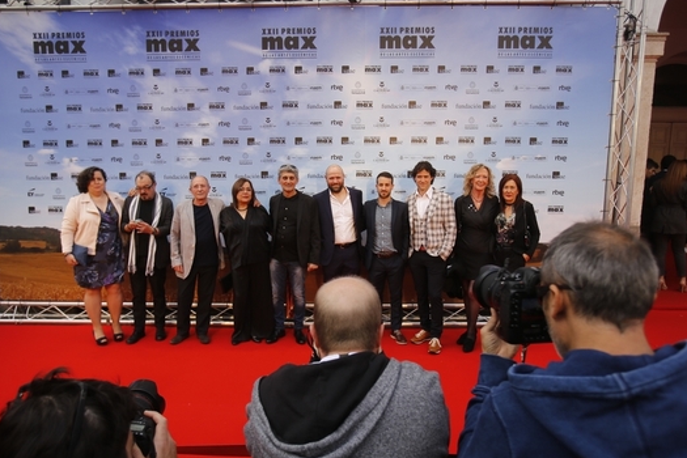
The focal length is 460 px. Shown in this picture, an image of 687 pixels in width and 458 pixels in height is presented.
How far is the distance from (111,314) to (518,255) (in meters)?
3.91

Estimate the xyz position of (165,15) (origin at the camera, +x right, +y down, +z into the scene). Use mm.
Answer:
(-1828, -2193, 4743)

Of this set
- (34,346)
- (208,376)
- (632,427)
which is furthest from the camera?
(34,346)

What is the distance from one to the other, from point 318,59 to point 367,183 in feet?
4.45

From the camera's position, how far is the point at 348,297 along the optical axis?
126cm

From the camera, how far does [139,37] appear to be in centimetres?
478

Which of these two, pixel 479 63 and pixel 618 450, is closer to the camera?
pixel 618 450

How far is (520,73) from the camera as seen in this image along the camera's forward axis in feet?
15.6

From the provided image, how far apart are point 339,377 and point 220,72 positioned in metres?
4.40

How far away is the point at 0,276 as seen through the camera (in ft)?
16.5

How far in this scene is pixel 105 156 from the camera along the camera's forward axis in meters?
4.89

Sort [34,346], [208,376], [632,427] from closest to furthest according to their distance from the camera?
[632,427] → [208,376] → [34,346]

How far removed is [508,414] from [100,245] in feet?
14.3

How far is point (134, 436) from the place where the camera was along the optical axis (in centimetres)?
101

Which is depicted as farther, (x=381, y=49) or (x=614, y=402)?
(x=381, y=49)

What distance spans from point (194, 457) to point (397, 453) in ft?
6.59

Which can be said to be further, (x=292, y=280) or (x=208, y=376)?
(x=292, y=280)

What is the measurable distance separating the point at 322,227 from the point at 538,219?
231 centimetres

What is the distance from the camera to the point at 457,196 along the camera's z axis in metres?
4.81

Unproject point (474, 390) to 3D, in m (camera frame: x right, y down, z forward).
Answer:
(0.31, 0.39, 1.11)

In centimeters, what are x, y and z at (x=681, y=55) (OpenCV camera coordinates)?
(682, -350, 957)

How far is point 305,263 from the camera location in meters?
4.42

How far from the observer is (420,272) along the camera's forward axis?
4.40m
